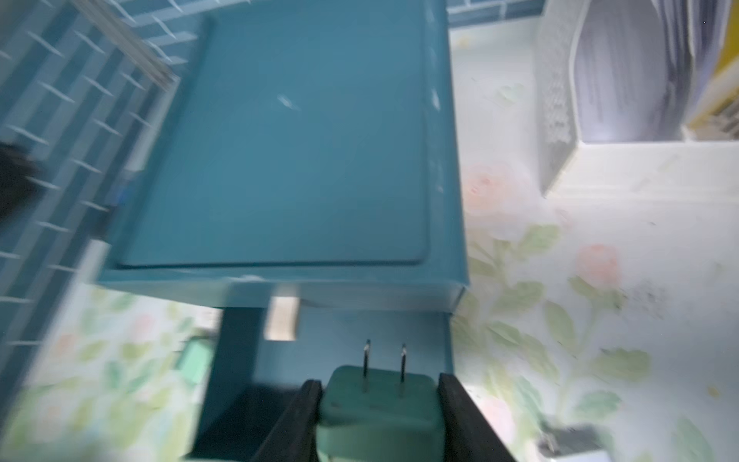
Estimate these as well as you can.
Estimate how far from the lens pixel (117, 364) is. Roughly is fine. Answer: About 15 in from the camera.
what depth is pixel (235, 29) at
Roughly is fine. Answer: About 8 in from the camera.
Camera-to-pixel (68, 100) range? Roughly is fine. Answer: That's 20 in.
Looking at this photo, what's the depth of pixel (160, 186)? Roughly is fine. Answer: Looks like 6 in.
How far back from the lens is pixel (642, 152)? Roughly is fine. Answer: Approximately 9 in.
